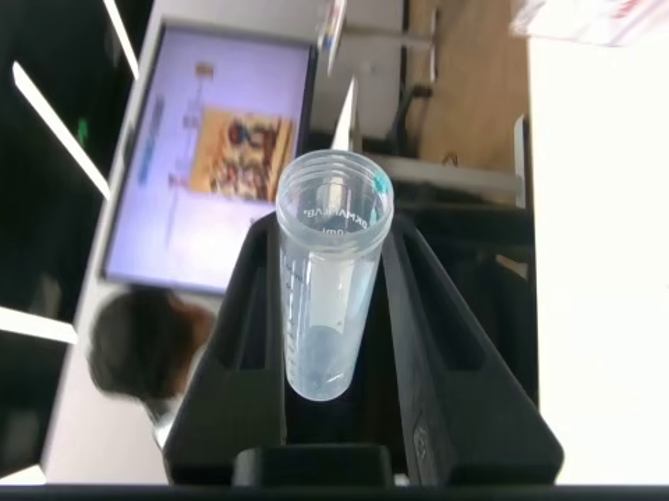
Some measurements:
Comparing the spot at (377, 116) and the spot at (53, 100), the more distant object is the spot at (53, 100).
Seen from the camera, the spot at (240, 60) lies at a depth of 312 centimeters.
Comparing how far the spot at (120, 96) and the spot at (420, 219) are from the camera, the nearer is the spot at (420, 219).
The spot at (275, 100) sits 310 centimeters from the camera.
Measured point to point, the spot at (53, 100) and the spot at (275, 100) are 292 centimeters apart.
